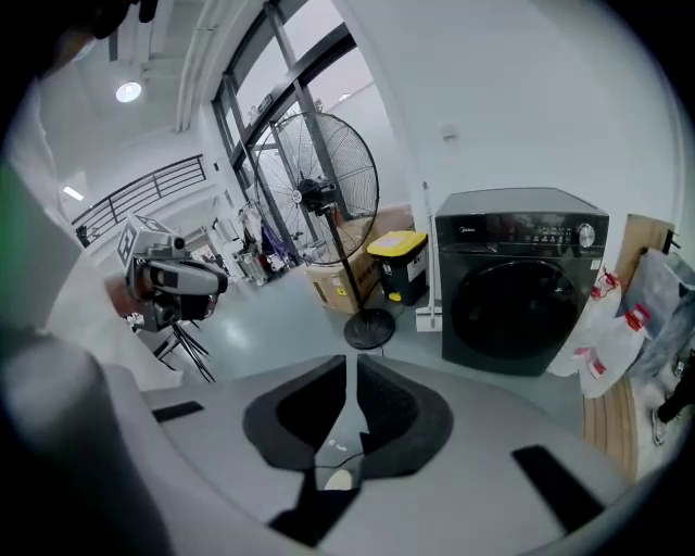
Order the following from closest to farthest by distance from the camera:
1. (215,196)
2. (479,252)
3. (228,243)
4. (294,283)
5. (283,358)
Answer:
(479,252) < (283,358) < (294,283) < (215,196) < (228,243)

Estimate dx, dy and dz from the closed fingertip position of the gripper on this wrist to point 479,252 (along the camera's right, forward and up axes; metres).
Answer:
(0.426, 0.345, 0.134)

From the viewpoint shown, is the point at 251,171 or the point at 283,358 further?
the point at 251,171

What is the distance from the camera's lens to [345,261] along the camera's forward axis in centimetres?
102.0

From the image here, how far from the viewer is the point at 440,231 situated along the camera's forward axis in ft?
1.674

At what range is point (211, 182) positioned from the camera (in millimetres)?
3072

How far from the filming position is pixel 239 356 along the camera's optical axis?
1455 millimetres

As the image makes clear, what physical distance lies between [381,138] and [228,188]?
3.381 m

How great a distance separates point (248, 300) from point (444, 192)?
3.127m

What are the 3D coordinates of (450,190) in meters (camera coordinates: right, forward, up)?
(0.685, 0.952, 0.600)

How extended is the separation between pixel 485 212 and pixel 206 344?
308.7 cm

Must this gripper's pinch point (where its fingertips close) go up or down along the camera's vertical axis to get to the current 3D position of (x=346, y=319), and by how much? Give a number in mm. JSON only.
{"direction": "down", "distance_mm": 334}

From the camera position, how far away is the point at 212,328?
2.173 metres

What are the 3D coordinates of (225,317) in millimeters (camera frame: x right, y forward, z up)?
(-2123, 2342, -682)

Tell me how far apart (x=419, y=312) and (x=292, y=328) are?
123.7 cm

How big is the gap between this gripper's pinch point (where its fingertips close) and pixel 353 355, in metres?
1.142

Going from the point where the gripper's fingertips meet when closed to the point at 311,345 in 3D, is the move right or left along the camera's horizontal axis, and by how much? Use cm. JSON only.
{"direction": "left", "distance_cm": 33.4}

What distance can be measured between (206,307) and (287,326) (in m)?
1.619

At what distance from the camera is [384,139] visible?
1.261 m

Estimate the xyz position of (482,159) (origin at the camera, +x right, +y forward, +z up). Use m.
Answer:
(0.821, 0.720, 0.738)

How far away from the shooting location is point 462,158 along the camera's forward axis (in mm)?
792

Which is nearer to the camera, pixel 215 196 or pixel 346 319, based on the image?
pixel 346 319

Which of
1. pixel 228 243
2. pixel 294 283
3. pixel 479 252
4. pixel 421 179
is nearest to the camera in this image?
pixel 479 252

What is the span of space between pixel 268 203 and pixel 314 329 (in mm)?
2443

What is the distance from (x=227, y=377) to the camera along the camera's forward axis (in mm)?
1237

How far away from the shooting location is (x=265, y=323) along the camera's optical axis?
1.849 meters

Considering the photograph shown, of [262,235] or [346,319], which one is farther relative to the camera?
[262,235]
